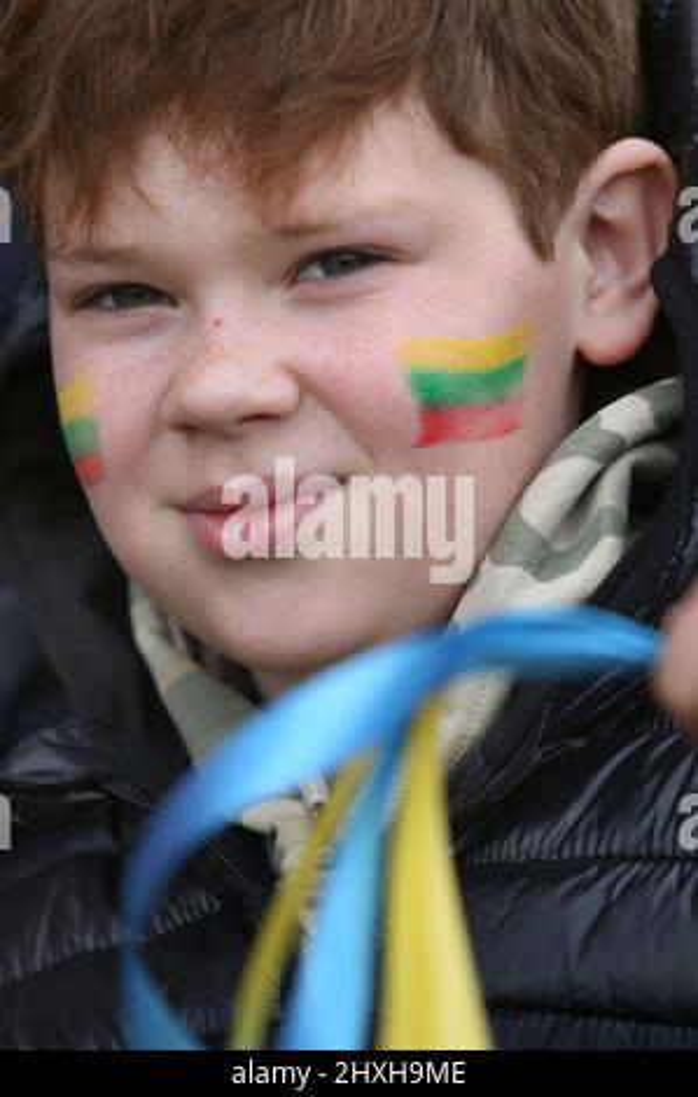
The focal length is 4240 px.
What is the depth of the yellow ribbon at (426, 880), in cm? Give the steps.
Endpoints: (435, 702), (433, 1049)
True size ≈ 6.1 cm
Size in pixels = √((435 − 433)² + (1049 − 702)²) = 347 px
Distance from the camera = focal length × true size ÷ size in pixels = 4240 × 6.1 ÷ 347 = 74.5 cm
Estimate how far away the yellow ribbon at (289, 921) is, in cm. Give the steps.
Endpoints: (349, 763), (241, 1049)
True size ≈ 5.4 cm
Size in pixels = √((349 − 241)² + (1049 − 763)²) = 306 px
Distance from the camera = focal length × true size ÷ size in pixels = 4240 × 5.4 ÷ 306 = 74.8 cm
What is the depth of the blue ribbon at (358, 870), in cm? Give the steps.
Endpoints: (125, 1042), (658, 638)
True size ≈ 11.6 cm
Size in pixels = √((658 − 125)² + (1042 − 638)²) = 669 px
Distance from the camera = focal length × true size ÷ size in pixels = 4240 × 11.6 ÷ 669 = 73.5 cm
